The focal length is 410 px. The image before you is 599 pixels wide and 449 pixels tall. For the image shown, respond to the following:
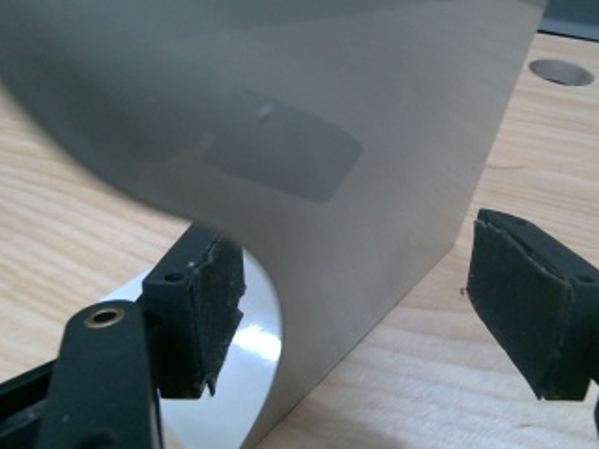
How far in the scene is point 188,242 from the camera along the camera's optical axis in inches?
3.27

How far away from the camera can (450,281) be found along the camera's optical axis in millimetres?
170

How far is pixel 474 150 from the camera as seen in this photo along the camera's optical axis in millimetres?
138

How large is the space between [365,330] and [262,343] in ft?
0.126

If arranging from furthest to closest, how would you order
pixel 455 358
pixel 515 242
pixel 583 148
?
pixel 583 148, pixel 455 358, pixel 515 242

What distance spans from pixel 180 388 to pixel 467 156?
11.2 centimetres

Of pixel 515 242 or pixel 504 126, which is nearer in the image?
pixel 515 242

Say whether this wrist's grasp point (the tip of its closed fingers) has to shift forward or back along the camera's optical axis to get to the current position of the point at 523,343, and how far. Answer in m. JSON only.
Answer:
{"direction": "back", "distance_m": 0.032}

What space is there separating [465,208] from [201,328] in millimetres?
133

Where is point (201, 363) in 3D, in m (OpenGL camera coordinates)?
(-0.017, -0.025, -0.074)

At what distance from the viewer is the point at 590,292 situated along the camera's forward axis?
6.6 centimetres

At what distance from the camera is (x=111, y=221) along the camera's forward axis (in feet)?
0.651

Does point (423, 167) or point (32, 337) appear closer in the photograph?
point (423, 167)

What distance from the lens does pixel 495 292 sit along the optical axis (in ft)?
0.293

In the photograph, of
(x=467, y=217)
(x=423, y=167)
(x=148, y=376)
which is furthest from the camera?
(x=467, y=217)

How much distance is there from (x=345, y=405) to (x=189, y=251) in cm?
8.7

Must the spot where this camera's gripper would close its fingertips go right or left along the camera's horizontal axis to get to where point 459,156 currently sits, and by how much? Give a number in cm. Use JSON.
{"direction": "right", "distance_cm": 3.6}

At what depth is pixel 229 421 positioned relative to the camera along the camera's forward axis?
0.133 m

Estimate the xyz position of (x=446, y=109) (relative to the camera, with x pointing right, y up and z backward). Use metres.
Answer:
(0.036, 0.028, -0.097)

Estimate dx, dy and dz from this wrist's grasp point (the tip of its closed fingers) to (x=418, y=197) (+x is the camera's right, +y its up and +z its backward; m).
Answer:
(0.019, 0.014, -0.003)

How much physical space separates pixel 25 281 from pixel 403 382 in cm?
15.7

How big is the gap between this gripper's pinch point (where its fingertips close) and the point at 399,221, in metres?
0.015

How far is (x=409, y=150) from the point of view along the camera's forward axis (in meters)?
0.093

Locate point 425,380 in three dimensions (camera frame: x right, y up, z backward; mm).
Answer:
(45, -55, -140)

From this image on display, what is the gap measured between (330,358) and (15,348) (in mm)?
114

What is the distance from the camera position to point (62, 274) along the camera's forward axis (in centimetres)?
17.7

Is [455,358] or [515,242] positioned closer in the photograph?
[515,242]
